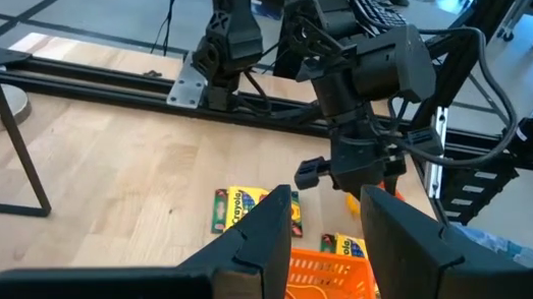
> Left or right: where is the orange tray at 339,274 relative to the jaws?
Right
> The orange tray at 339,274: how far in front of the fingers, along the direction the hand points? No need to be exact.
20 centimetres
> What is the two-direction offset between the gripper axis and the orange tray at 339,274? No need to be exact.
Right 4 centimetres, then down 22 centimetres
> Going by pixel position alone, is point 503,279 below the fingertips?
Yes
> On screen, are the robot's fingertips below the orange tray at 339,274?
No
